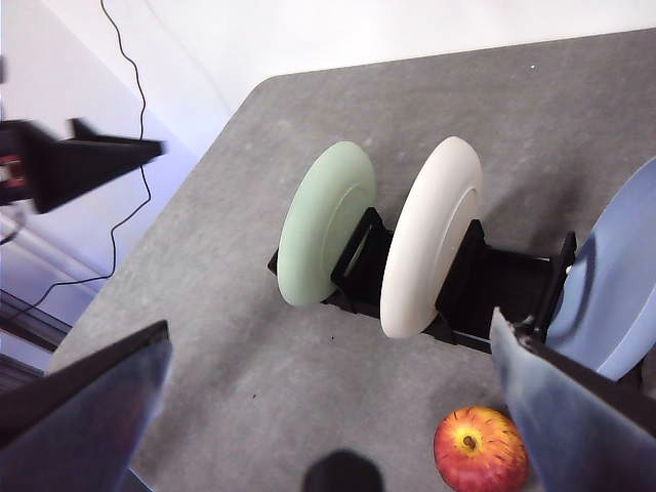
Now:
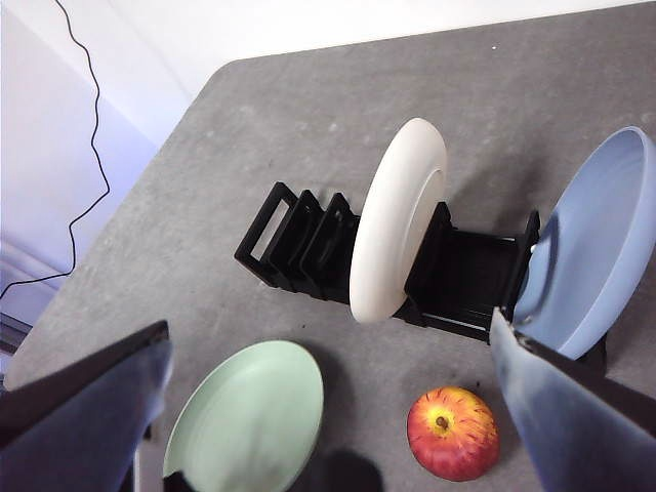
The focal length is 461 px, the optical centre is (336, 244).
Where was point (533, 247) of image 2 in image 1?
[569, 268]
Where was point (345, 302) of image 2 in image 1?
[376, 316]
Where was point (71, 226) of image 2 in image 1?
[112, 231]
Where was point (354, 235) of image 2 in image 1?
[386, 250]
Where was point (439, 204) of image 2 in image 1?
[472, 222]
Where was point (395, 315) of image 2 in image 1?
[425, 331]
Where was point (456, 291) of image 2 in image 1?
[488, 310]
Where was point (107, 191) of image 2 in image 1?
[148, 198]
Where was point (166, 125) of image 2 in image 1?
[206, 137]
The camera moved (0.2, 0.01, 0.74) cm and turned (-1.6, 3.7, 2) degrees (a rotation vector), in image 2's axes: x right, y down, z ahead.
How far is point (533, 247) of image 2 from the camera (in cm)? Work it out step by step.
Same point in image 1: (569, 268)
Lens distortion: small
Without the rotation = (569, 268) rotated by (1.6, -3.7, -2) degrees = (533, 247)
Parallax in x = 533 − 533 = 0 px, too small to triangulate
Depth ≈ 45.7 cm
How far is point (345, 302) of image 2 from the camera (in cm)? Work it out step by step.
Same point in image 1: (376, 316)
Lens distortion: small
Without the rotation = (376, 316) rotated by (1.6, -3.7, -2) degrees = (348, 302)
Parallax in x = 348 − 345 = 3 px, too small to triangulate
Depth ≈ 54.6 cm
